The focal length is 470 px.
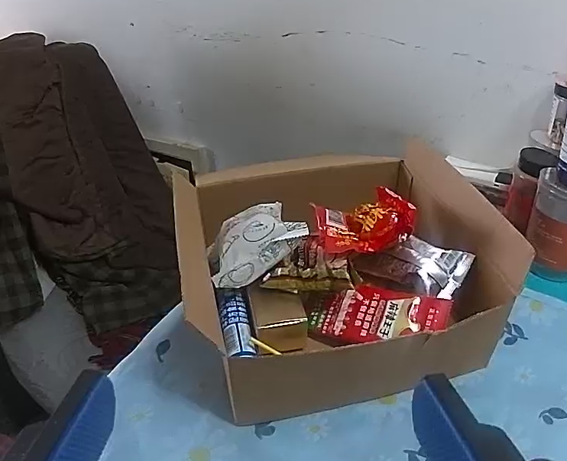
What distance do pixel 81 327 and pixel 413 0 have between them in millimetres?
805

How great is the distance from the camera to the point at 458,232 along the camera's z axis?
1.384 feet

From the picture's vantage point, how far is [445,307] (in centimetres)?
37.4

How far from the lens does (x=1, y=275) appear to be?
0.683 meters

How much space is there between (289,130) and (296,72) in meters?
0.119

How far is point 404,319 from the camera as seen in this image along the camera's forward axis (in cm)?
38.2

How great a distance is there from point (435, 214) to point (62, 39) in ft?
3.845

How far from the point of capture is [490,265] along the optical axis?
37.2 centimetres

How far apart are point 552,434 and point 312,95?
2.220 ft

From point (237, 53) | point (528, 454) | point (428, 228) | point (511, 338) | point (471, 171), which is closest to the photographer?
point (528, 454)

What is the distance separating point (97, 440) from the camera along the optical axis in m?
0.099

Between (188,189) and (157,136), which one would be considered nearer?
(188,189)

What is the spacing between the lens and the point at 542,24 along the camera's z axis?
540 millimetres

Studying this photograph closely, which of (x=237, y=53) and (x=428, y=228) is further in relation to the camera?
(x=237, y=53)

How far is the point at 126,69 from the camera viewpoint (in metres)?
1.065

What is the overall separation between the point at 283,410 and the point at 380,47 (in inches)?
23.13

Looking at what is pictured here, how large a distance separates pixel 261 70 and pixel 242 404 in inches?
26.99

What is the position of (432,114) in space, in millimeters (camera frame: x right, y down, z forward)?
(240, -187, 711)

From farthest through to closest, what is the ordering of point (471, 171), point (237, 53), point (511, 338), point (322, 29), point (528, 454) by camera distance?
point (237, 53), point (322, 29), point (471, 171), point (511, 338), point (528, 454)

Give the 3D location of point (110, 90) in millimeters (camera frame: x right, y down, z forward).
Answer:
(-354, -292, 893)

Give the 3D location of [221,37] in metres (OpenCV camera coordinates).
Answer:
(-0.118, -0.382, 0.869)

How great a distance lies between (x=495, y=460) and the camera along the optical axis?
7.8 centimetres
